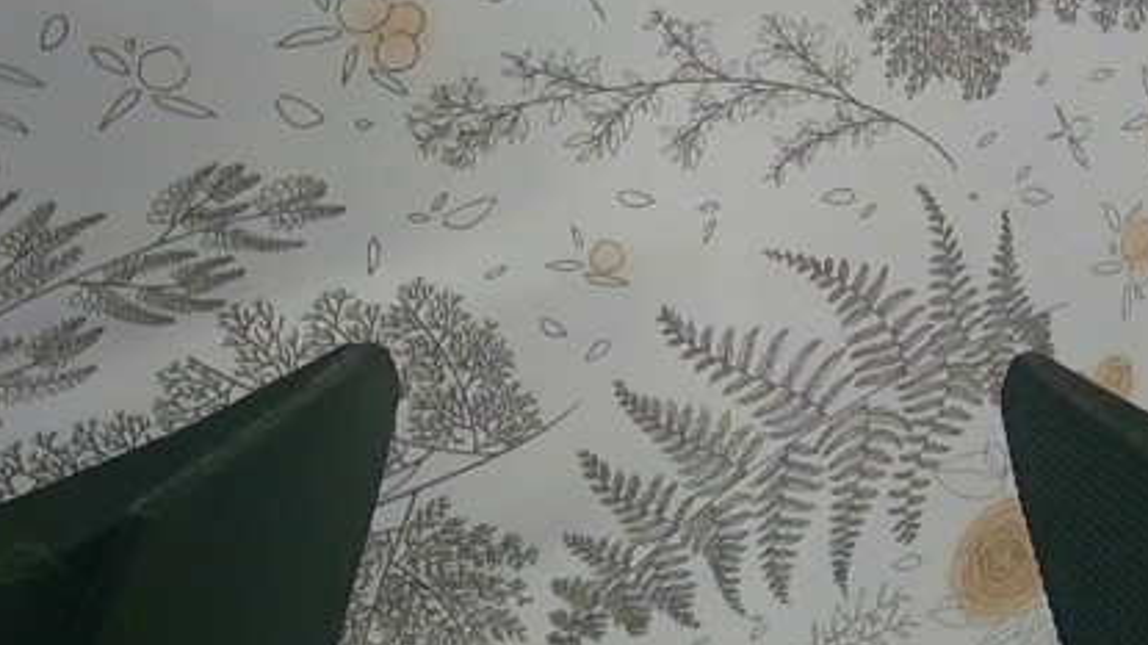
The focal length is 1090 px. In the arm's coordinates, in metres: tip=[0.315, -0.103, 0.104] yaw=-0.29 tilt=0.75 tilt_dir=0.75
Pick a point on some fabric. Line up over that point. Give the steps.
Fabric: pixel (717, 9)
Spot straight below the gripper: (516, 233)
Error right in the picture ≈ 0.045 m
Error up in the picture ≈ 0.045 m
Picture right, in the arm's axes = (cos(yaw), sin(yaw)) = (cos(-0.29), sin(-0.29)) = (0.958, -0.286)
Picture up, in the arm's axes = (-sin(yaw), cos(yaw)) = (0.286, 0.958)
Move = error right * picture right + error up * picture up = 0.045 * (0.958, -0.286) + 0.045 * (0.286, 0.958) = (0.056, 0.030) m
Goal = tip + move = (0.315, -0.103) + (0.056, 0.030) = (0.371, -0.073) m
Distance to move = sqrt(0.056^2 + 0.030^2) = 0.064 m
Lined up to begin with (within 0.02 m)? 0.064 >= 0.02, so no
